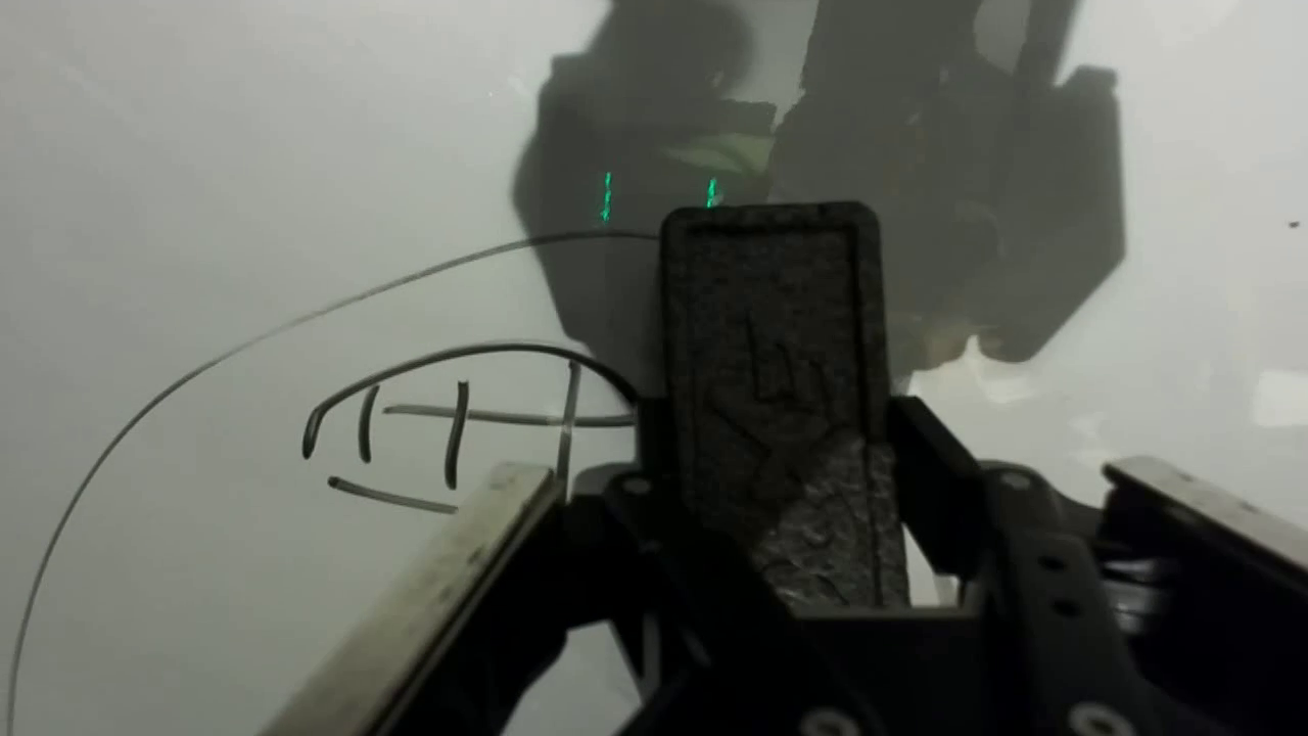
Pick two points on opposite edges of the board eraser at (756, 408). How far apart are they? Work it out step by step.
Real size: about 4.5 cm
Opposite edges: (673, 416), (888, 398)
Apparent size = sqrt((888 - 673)^2 + (416 - 398)^2) = 216 px
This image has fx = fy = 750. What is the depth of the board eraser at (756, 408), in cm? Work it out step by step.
Distance = focal length * real size / apparent size = 750 * 4.5 / 216 = 15.6 cm
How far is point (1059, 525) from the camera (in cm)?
11.1
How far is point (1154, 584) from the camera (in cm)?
11.3
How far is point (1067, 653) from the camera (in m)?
0.080
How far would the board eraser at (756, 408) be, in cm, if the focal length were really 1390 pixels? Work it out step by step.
Distance = focal length * real size / apparent size = 1390 * 4.5 / 216 = 29.0 cm
